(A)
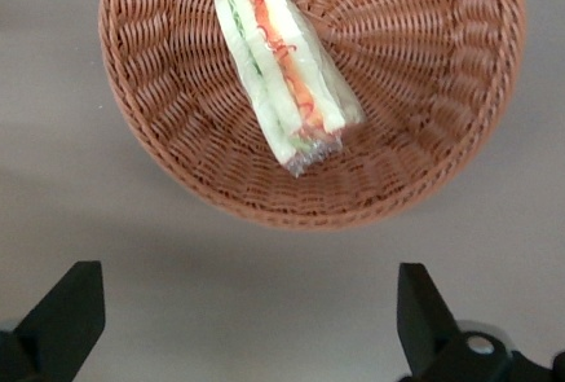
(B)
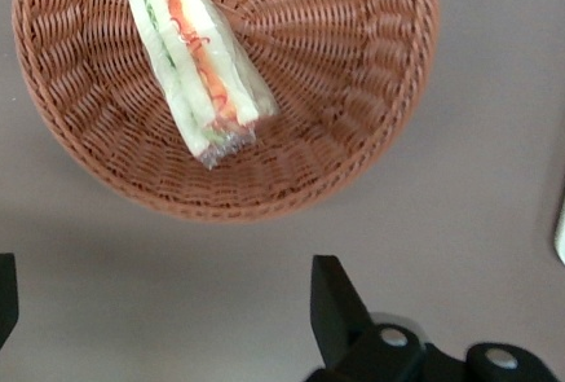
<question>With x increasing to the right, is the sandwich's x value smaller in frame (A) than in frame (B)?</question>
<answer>no</answer>
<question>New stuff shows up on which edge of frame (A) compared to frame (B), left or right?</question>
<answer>left</answer>
